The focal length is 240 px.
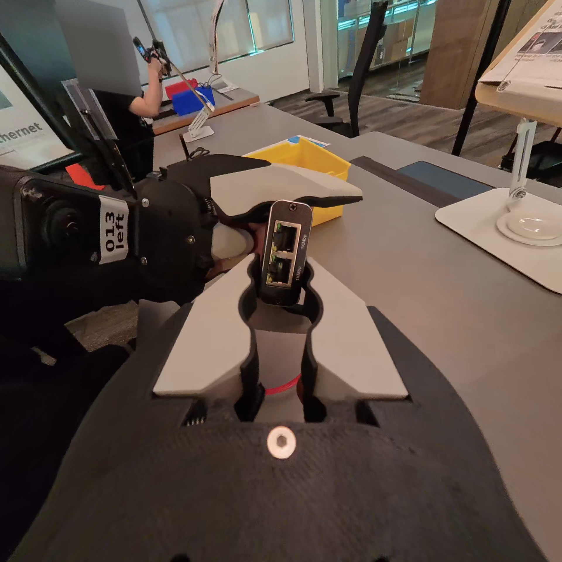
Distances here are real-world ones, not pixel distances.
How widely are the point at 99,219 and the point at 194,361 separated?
111 mm

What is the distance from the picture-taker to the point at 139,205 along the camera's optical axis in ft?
0.535

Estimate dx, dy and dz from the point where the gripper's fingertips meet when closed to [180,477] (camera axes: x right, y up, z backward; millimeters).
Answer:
(-19, -52, 108)

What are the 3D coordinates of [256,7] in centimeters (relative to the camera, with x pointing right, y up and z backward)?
(-38.2, 432.4, -372.7)

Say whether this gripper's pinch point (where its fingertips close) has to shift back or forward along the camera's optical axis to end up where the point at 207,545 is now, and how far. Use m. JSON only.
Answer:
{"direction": "back", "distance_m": 0.115}

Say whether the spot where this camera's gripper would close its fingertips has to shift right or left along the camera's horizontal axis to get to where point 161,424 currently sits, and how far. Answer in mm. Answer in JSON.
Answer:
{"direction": "left", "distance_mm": 29}

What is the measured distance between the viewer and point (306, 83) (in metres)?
4.565

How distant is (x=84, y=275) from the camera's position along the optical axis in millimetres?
309

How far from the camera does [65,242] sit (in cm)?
10.8

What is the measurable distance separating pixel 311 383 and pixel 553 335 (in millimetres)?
343

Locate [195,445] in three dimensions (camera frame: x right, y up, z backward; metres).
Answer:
(-0.018, -0.034, -0.049)

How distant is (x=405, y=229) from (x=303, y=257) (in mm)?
375

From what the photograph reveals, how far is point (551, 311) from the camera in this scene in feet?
0.903

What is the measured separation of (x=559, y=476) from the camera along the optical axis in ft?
0.617

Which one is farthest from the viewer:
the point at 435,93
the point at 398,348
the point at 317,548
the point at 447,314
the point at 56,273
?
the point at 435,93

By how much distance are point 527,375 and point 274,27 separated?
5.712m

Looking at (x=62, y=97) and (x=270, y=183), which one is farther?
(x=62, y=97)

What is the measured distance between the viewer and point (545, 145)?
5.343 feet

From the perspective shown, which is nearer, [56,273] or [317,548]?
[317,548]

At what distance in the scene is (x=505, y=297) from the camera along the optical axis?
11.72 inches

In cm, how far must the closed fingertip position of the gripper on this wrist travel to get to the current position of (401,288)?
25.3

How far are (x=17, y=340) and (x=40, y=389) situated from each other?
0.382ft

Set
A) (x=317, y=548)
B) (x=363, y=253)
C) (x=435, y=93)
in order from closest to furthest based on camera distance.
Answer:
(x=317, y=548)
(x=363, y=253)
(x=435, y=93)

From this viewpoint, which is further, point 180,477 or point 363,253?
point 363,253

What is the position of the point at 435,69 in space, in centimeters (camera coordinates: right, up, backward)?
(172.1, 234.9, -261.8)

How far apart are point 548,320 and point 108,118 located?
2342 millimetres

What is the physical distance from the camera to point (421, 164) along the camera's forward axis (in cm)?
56.4
